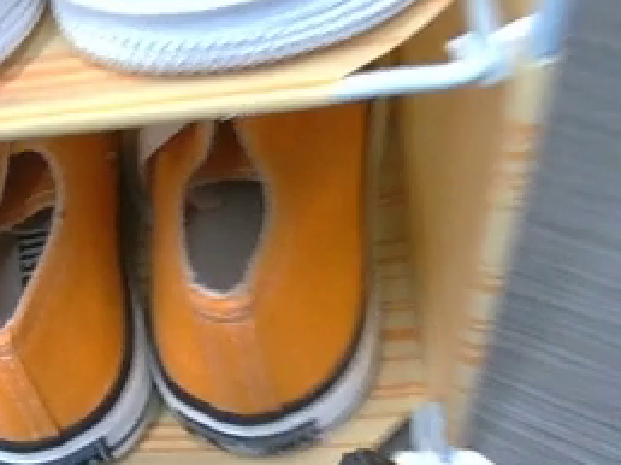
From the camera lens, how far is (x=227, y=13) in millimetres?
151

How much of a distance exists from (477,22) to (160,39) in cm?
4.9

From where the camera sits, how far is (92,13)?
0.152 meters

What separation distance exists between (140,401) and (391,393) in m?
0.070

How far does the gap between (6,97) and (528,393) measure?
0.620 ft

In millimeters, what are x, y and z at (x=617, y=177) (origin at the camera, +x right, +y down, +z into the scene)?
(101, -17, 347)

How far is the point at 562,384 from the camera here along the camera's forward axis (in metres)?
0.295

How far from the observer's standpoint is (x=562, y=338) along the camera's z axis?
0.306m

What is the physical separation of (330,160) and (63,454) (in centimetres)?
10.6

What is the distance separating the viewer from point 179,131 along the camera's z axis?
0.261 m

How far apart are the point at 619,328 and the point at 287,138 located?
0.411 feet

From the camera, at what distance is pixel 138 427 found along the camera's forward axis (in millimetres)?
262

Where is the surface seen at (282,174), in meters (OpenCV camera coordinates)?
(-0.008, -0.014, 0.247)

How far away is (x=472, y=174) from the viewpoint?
0.614 feet

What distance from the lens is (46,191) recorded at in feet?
0.845

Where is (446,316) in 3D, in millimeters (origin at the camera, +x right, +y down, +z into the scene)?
(31, 20, 228)

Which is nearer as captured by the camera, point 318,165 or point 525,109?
point 525,109

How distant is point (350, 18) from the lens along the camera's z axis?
0.157 metres

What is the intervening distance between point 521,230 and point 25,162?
167 millimetres
